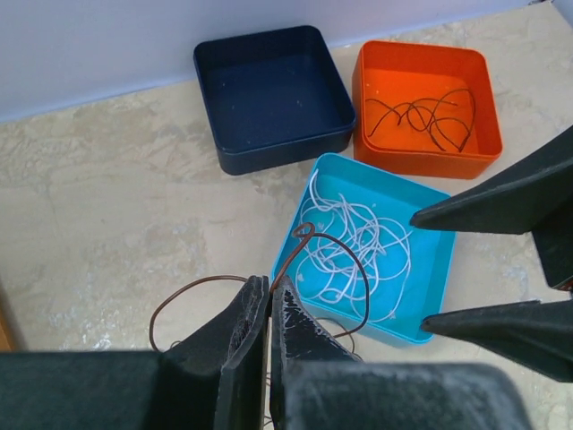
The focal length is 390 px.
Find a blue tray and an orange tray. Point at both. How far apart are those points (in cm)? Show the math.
Blue tray: pixel (279, 107), depth ≈ 56.1 cm
Orange tray: pixel (406, 72), depth ≈ 60.2 cm
Difference in the image plane ≈ 20.9 cm
Depth difference = 60.2 − 56.1 = 4.1 cm
Distance = √(difference in the image plane² + depth difference²) = √(20.9² + 4.1²) = 21.3 cm
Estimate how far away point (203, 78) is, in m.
0.532
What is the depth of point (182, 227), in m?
0.483
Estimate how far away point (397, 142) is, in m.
0.551
